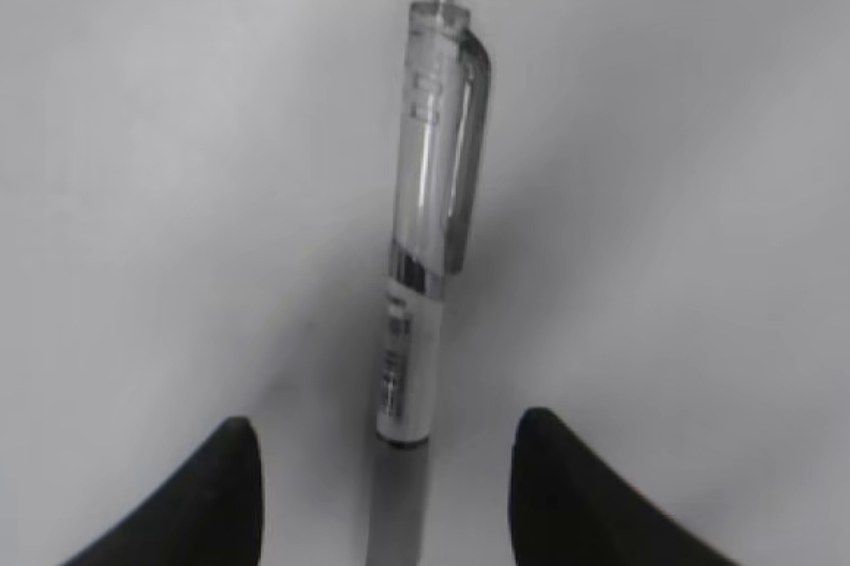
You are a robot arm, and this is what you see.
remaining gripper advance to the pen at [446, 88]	3.5 cm
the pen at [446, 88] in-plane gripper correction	1.1 cm right, 5.7 cm up
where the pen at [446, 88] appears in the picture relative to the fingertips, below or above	above
